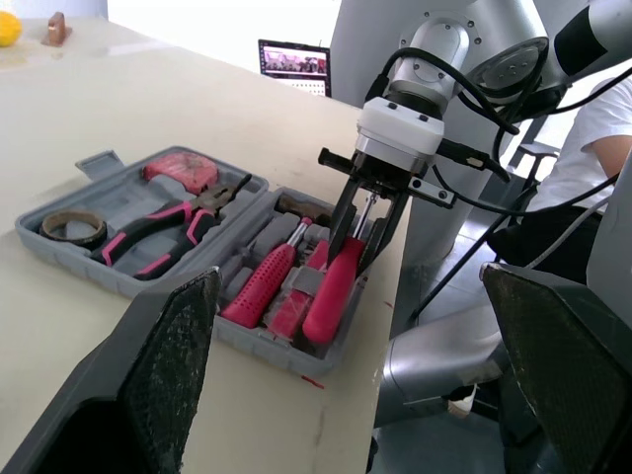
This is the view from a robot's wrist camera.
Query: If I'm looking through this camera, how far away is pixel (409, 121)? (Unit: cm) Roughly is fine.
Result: 24
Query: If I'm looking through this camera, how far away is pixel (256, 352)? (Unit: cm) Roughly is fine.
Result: 24
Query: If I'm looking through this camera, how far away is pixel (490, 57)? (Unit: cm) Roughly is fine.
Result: 30
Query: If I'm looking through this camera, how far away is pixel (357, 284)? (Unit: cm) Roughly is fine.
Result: 30
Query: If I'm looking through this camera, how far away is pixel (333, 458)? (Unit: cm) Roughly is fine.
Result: 21
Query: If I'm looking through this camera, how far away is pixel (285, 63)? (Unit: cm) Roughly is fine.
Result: 109
